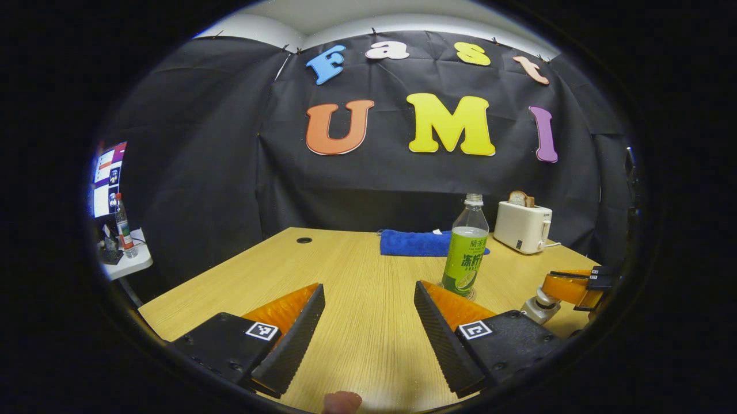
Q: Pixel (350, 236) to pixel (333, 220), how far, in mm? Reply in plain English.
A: From pixel (350, 236) to pixel (333, 220) it is 114 millimeters.
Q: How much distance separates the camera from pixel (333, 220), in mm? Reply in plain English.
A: The distance from the camera to pixel (333, 220) is 692 millimeters.
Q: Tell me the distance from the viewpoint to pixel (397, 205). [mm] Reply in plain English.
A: The camera sees pixel (397, 205) at a depth of 639 millimeters.
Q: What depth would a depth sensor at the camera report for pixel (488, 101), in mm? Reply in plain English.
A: The z-distance from the camera to pixel (488, 101) is 515 millimeters.
